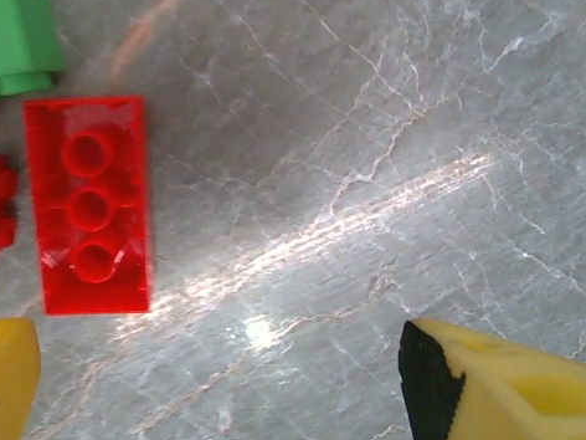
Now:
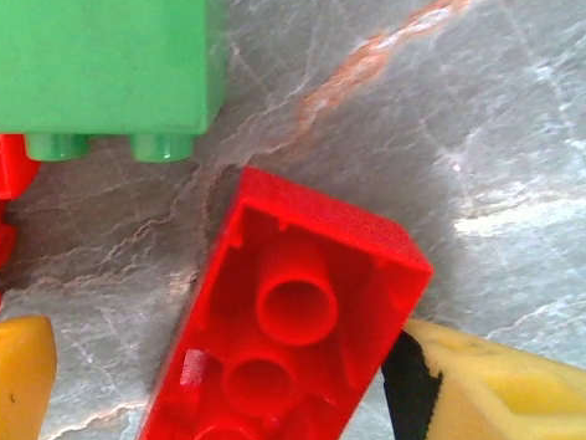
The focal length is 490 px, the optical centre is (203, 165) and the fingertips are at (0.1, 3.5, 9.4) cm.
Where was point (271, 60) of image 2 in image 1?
[85, 40]
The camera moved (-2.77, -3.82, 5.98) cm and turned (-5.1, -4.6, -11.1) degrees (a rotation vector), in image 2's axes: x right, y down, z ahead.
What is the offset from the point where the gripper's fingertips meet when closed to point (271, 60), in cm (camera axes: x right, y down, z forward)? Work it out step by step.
In image 1: (85, 40)
Lens distortion: small
Without the rotation = (85, 40) rotated by (5.1, 4.6, 11.1) degrees = (154, -22)
Shift in x = 154 - 271 = -117 px
Pixels from centre = 154 - 203 = -49 px
Depth = (focal length × move right - pixels from centre × move ahead) / shift = (490 × (-2.77) - (-49) × 5.98) / (-117) = (-1357.3 - (-293.02)) / (-117) = -1064.28 / (-117) = 9.1 cm
Right of the camera = (x - centre x) × depth / focal length = (271 - 203) × 9.1 / 490 = 1.3 cm
Down from the camera = (y - centre y) × depth / focal length = (60 - 165) × 9.1 / 490 = -1.9 cm
Offset = (right, down, depth) - fingertips = (1.3, -1.9, 9.1) - (0.1, 3.5, 9.4) = (1.2, -5.4, -0.3) cm
Would the fingertips close on that exact spot? no
